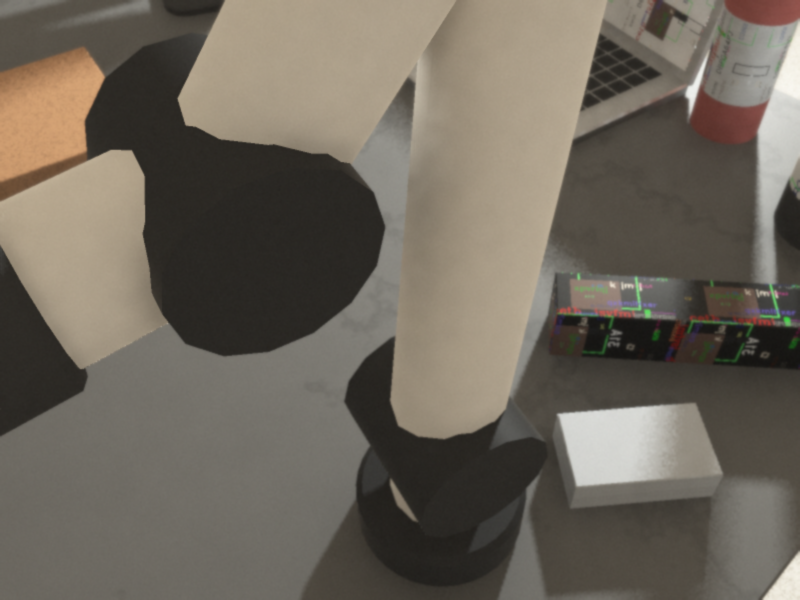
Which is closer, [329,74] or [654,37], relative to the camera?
[329,74]

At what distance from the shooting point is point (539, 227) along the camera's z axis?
1.027ft

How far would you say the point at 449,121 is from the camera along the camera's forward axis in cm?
27.8

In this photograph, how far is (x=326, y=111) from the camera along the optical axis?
242mm

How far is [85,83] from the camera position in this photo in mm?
770

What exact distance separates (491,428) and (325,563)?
15.7 cm

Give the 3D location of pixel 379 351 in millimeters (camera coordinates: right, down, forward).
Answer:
(-11, 27, 436)

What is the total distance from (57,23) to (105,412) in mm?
520

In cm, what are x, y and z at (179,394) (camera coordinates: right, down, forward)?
(-15.1, 6.5, 57.3)

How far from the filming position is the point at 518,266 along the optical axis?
0.323 m

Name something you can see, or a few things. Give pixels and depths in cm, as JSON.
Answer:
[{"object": "block", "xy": [635, 455], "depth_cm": 50.5}]

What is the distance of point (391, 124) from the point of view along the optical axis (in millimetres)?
766

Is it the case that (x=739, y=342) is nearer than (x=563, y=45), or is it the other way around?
(x=563, y=45)

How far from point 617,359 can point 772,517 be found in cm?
14.0

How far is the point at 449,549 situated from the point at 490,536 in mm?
24

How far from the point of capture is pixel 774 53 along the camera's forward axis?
672mm

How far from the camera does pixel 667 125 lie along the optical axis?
758 millimetres

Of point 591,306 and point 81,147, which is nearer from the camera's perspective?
point 591,306
